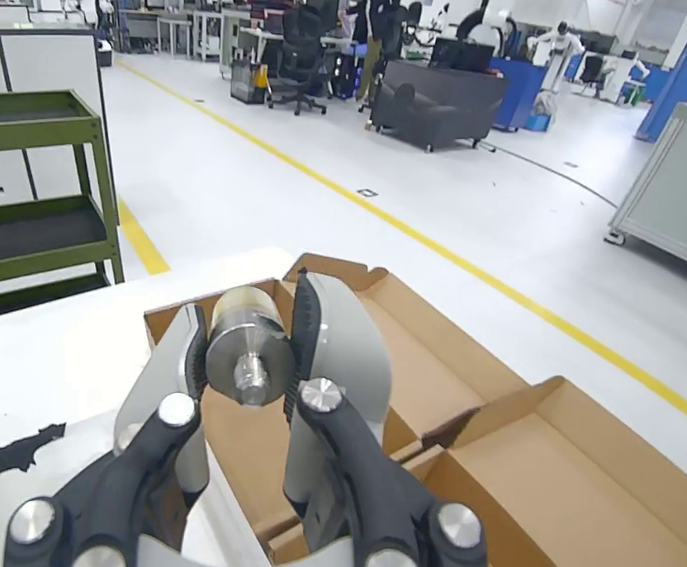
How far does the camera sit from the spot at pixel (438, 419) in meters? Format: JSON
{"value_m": 0.48}
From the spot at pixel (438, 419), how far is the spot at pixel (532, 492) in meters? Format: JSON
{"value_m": 0.11}
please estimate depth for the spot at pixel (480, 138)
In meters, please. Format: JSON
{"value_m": 3.76}
